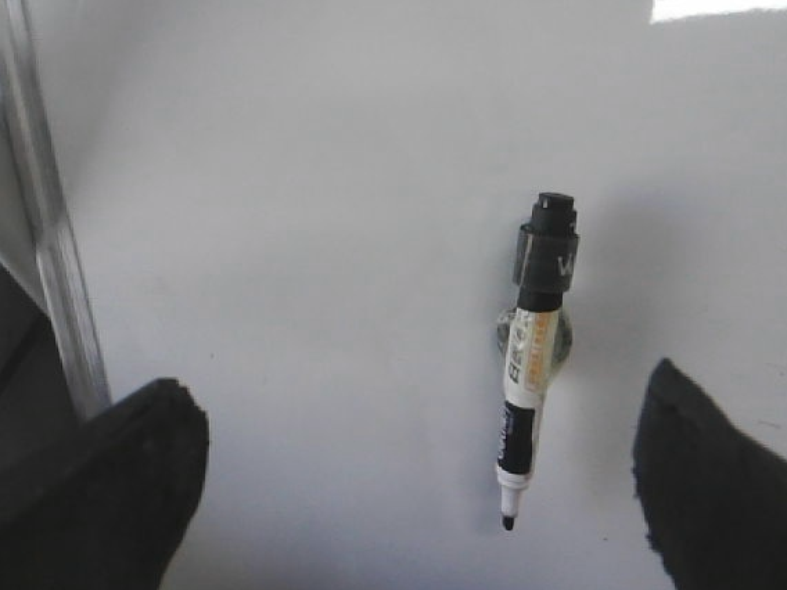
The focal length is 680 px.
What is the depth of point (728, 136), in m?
0.244
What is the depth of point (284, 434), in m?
0.316
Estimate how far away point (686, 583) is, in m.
0.091
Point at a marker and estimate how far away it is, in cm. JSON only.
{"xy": [547, 238], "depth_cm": 24.1}
